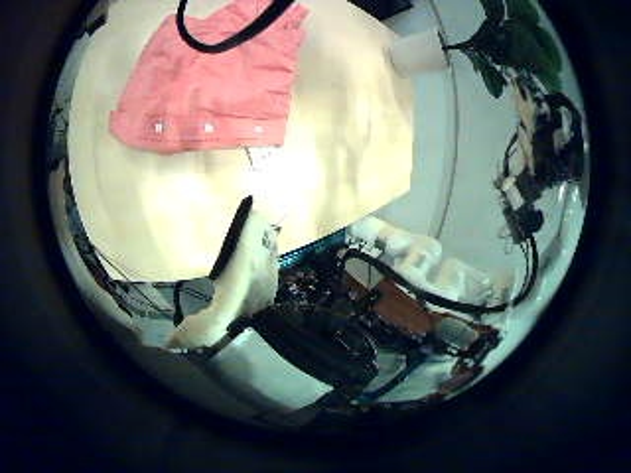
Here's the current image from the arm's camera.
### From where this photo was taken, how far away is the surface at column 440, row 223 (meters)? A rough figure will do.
0.91 meters

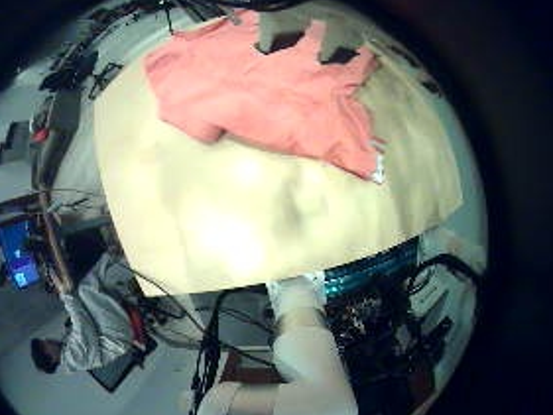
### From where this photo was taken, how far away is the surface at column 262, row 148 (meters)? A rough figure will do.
0.27 meters

